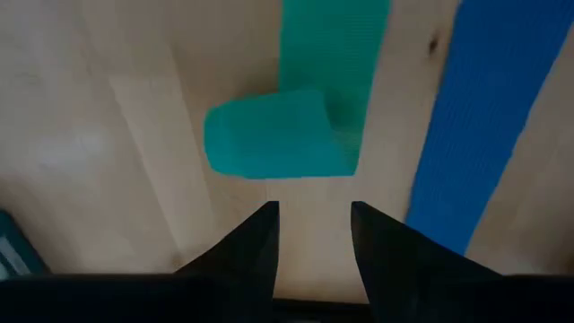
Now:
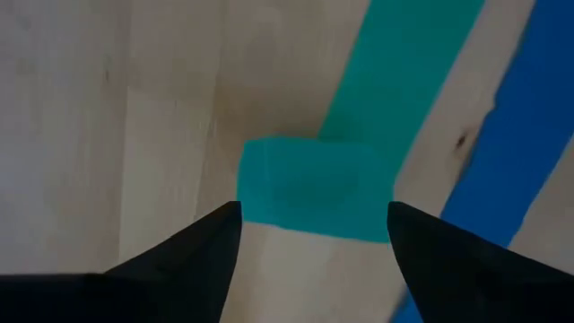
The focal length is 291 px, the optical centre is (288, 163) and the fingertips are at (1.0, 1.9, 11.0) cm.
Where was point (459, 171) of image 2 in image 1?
[439, 77]
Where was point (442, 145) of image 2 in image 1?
[414, 53]
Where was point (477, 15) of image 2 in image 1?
out of view
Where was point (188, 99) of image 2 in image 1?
[157, 75]
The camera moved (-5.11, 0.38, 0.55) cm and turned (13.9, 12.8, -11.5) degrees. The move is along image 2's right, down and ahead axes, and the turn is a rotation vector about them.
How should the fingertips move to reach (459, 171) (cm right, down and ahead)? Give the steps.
In image 1: (439, 77)
Lens distortion: small
With the camera's turn undone = (439, 77) rotated by (-13.9, -12.8, 11.5) degrees = (367, 176)
Disparity in x = 367 − 459 = -92 px
Pixels from centre = 367 − 288 = 79 px
Depth = (focal length × move right − pixels from centre × move ahead) / disparity = (291 × (-5.11) − 79 × 0.55) / (-92) = (-1487.01 − 43.45) / (-92) = -1530.46 / (-92) = 16.6 cm
Right of the camera = (x − centre x) × depth / focal length = (459 − 288) × 16.6 / 291 = 9.8 cm
Down from the camera = (y − centre y) × depth / focal length = (171 − 163) × 16.6 / 291 = 0.5 cm
From the fingertips = (right, down, depth) − fingertips = (9.8, 0.5, 16.6) − (1.0, 1.9, 11.0) = (8.8, -1.4, 5.6) cm
Would closing now pinch that exact spot? no
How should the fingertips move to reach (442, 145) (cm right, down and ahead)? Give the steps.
In image 1: (414, 53)
Lens distortion: small
With the camera's turn undone = (414, 53) rotated by (-13.9, -12.8, 11.5) degrees = (349, 150)
Disparity in x = 349 − 442 = -93 px
Pixels from centre = 349 − 288 = 61 px
Depth = (focal length × move right − pixels from centre × move ahead) / disparity = (291 × (-5.11) − 61 × 0.55) / (-93) = (-1487.01 − 33.55) / (-93) = -1520.56 / (-93) = 16.4 cm
Right of the camera = (x − centre x) × depth / focal length = (442 − 288) × 16.4 / 291 = 8.7 cm
Down from the camera = (y − centre y) × depth / focal length = (145 − 163) × 16.4 / 291 = -1.0 cm
From the fingertips = (right, down, depth) − fingertips = (8.7, -1.0, 16.4) − (1.0, 1.9, 11.0) = (7.7, -2.9, 5.4) cm
Would closing now pinch that exact spot? no
